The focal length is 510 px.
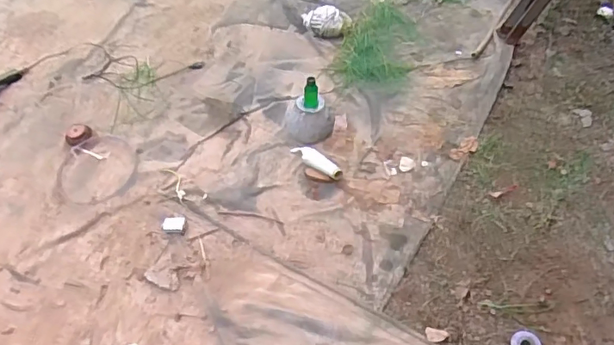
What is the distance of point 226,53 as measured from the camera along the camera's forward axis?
1787 mm

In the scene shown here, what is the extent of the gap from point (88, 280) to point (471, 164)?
111.2 cm

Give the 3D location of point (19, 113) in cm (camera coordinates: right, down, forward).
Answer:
(-91.4, -18.6, 162.1)

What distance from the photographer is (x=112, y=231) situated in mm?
1419

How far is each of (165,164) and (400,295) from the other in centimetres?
77.8

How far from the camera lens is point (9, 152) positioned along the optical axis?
5.085 ft

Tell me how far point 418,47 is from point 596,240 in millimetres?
853

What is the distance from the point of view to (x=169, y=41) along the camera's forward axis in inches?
71.67

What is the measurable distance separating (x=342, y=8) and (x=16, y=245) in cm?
132.0

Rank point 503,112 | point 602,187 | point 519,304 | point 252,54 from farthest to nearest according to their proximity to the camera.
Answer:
point 252,54 > point 503,112 > point 602,187 > point 519,304

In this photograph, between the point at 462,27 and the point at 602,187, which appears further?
the point at 462,27

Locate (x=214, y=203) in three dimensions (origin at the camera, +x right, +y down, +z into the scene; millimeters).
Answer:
(-263, 89, 1455)

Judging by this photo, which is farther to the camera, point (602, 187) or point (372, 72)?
point (372, 72)

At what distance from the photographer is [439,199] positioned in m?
1.442

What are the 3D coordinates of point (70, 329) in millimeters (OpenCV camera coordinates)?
(-588, 389, 1269)

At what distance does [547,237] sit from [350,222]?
0.533m

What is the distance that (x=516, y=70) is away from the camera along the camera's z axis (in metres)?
1.710

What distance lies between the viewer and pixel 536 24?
6.058 ft

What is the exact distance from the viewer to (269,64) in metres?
1.746

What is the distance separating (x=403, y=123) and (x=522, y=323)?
2.252 ft

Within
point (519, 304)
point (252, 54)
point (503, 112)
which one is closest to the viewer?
point (519, 304)

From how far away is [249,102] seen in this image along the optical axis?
5.470 ft

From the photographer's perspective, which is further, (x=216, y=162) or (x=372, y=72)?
(x=372, y=72)
